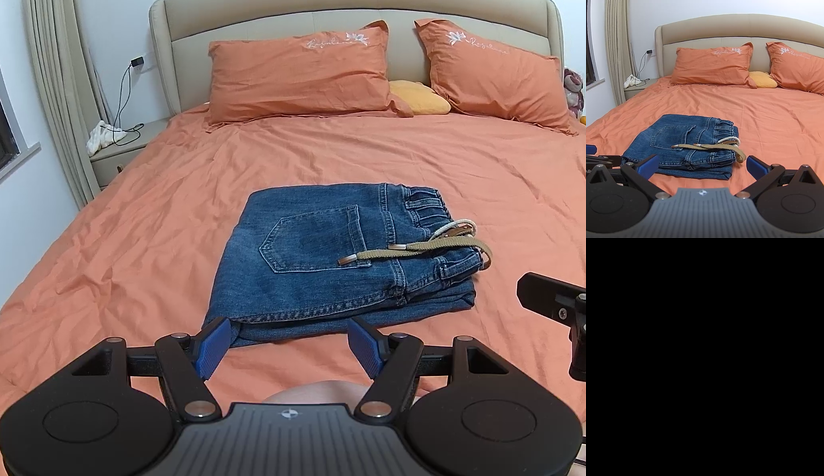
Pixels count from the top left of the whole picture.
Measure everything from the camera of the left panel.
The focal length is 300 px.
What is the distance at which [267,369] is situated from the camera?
12.40 inches

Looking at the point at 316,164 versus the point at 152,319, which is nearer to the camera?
the point at 152,319

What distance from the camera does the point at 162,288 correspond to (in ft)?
1.415

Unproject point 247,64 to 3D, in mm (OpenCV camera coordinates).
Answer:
(-165, -653, 962)

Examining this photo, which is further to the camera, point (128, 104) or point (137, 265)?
point (128, 104)

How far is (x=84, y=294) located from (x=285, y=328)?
39.1 centimetres

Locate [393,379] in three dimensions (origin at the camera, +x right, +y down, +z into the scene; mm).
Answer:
(28, 38, 70)

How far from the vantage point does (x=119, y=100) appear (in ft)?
4.551

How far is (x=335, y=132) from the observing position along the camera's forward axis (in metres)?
0.800

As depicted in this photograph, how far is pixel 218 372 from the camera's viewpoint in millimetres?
317

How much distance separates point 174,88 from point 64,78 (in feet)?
2.043

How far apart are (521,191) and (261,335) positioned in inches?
23.78

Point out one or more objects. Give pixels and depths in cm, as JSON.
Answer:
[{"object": "jeans", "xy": [327, 260], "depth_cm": 38.4}, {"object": "orange sheet", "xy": [127, 244], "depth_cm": 53.0}]

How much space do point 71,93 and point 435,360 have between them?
173.4cm

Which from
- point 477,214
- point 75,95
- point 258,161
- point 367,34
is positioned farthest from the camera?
point 75,95

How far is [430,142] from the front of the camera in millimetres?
691

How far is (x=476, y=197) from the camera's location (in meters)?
0.502

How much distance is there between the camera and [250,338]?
1.113ft
